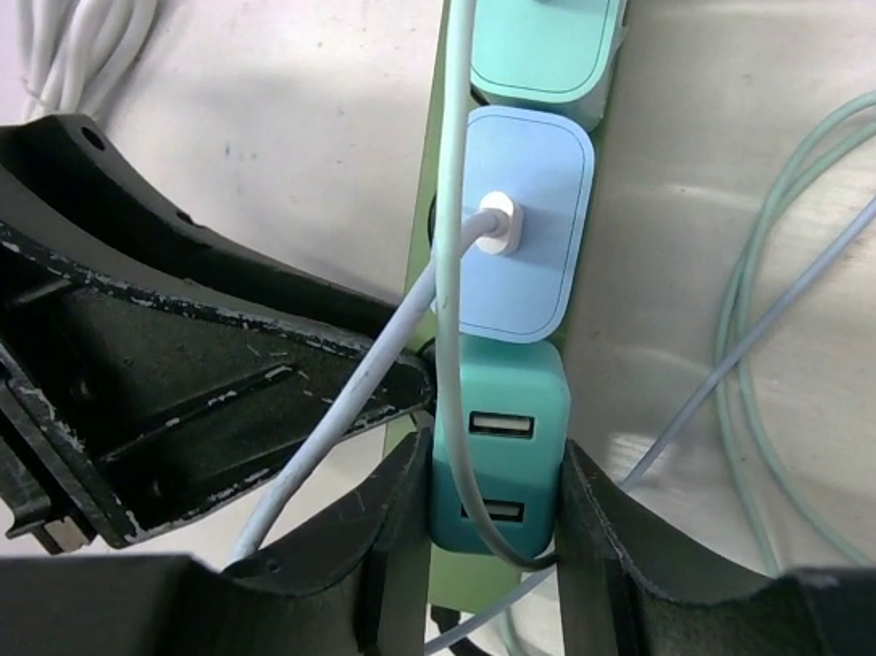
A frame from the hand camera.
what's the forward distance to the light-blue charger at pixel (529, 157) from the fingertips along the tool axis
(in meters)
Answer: 0.028 meters
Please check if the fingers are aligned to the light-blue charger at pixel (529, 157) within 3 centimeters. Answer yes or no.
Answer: no
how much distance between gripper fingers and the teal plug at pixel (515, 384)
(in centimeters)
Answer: 3.1 centimeters
